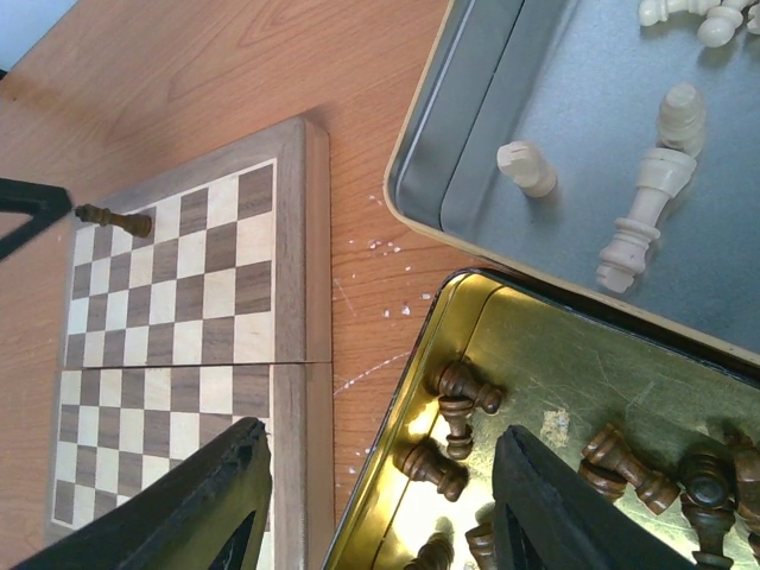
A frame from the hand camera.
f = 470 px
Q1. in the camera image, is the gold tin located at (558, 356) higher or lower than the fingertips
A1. Higher

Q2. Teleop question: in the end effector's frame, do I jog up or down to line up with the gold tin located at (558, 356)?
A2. Down

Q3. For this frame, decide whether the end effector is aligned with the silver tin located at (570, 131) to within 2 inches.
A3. No

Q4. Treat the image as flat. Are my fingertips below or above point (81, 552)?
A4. Above

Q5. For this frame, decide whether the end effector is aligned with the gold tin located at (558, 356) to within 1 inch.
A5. No

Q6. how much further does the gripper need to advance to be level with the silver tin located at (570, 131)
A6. 5.7 inches

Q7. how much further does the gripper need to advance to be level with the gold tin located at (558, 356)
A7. 3.6 inches

